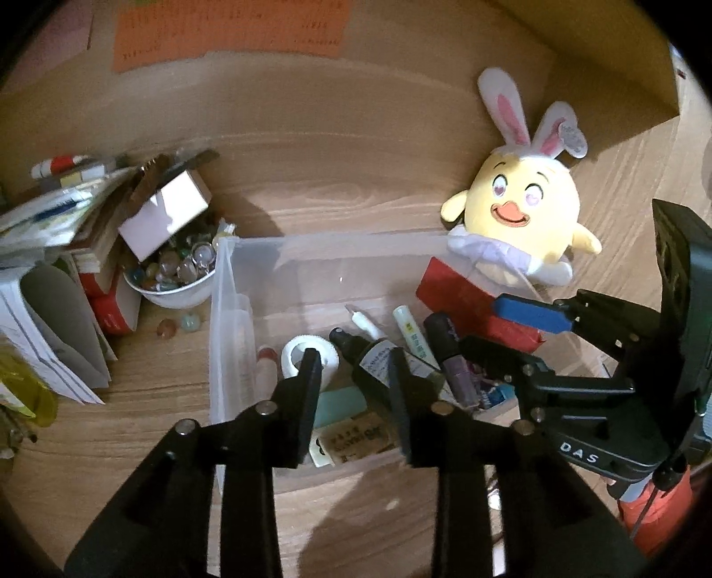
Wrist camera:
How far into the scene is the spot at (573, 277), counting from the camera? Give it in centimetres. 30.6 centimeters
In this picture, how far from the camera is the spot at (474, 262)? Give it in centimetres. 28.4 centimeters
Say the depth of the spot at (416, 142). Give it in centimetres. 28.2 centimeters
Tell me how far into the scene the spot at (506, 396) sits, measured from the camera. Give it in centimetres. 19.8 centimeters
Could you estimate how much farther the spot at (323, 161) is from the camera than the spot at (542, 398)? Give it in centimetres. 16.2 centimeters
